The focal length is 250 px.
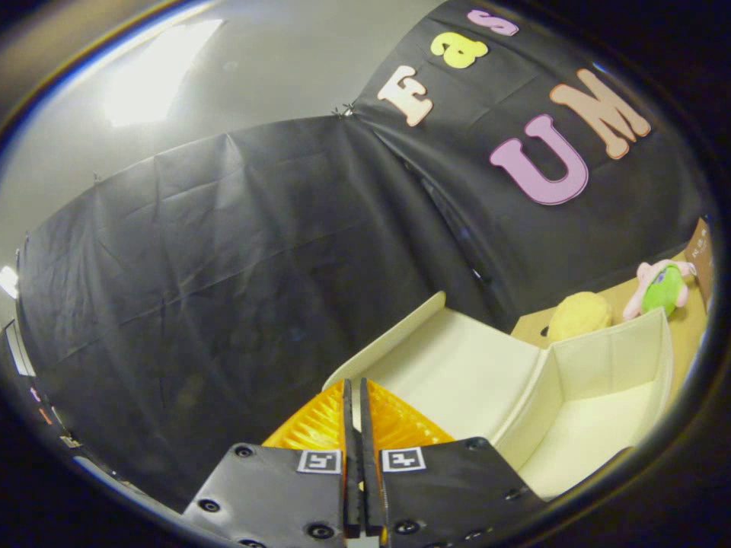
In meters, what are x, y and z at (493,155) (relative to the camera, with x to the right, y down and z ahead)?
(0.499, -0.530, 0.776)

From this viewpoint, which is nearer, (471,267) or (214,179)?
(214,179)

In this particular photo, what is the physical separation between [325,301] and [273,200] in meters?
0.445

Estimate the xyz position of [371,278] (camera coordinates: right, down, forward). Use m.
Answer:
(0.019, 0.019, 0.837)

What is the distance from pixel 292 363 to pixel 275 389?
10.3cm

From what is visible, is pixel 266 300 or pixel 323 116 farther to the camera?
pixel 323 116

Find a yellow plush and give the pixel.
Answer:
(579, 316)

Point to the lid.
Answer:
[448, 365]

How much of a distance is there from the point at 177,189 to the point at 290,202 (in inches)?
17.97

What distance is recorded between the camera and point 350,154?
1.036m

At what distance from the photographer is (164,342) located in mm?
519

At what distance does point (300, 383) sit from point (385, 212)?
75.6 centimetres

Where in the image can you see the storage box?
(611, 380)

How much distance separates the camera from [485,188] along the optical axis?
865 mm

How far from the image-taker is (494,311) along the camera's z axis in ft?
3.015

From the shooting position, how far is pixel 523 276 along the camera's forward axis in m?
0.859

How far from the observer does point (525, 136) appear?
24.50 inches

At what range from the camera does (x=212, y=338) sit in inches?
22.97

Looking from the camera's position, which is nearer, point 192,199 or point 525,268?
point 192,199

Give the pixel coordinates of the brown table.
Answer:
(687, 328)

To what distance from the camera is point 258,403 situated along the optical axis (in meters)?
0.565
